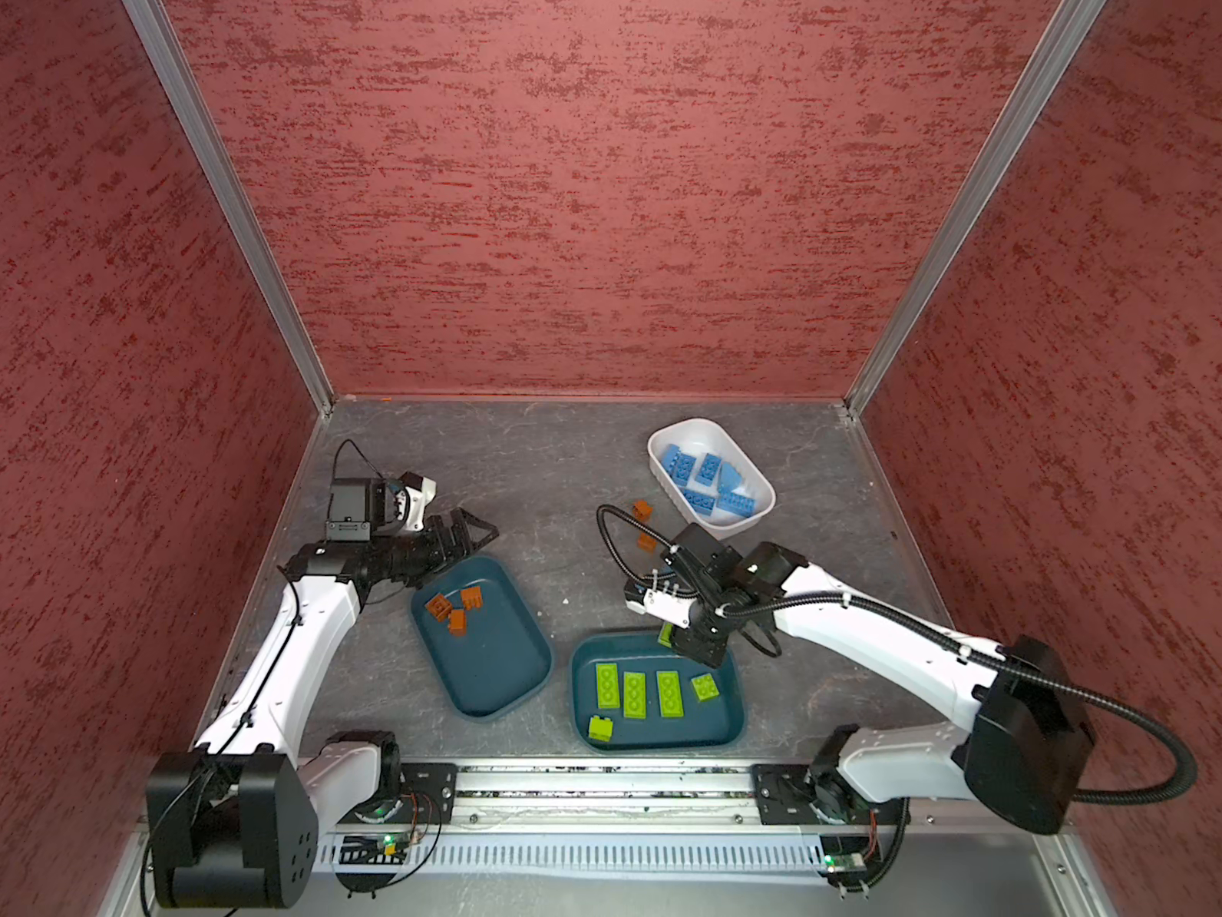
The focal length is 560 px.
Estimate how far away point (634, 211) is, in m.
0.943
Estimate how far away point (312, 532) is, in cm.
102.6
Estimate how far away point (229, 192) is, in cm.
89.9
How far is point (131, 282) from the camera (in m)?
0.721
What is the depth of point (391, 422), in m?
1.213
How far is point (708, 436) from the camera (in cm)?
113.6
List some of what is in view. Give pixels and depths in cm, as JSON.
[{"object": "blue long brick", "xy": [706, 472], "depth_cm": 109.8}, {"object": "blue long brick", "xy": [679, 465], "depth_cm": 110.6}, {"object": "orange small brick", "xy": [441, 608], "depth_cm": 90.4}, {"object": "blue slope brick", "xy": [728, 478], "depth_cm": 109.8}, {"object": "green small brick", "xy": [599, 728], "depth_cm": 78.3}]
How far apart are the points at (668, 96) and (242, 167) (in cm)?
68.1
